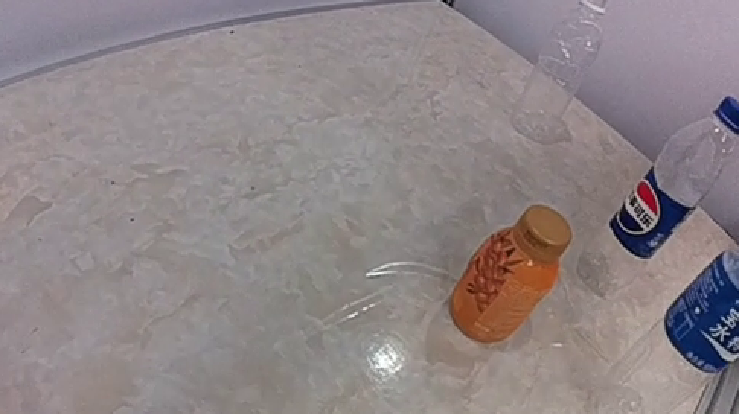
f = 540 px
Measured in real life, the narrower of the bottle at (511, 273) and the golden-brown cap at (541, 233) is the golden-brown cap.
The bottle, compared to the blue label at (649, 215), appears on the left side in the image.
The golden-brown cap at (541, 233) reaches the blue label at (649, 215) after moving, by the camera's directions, 0.131 m right, 0.023 m up and 0.083 m forward.
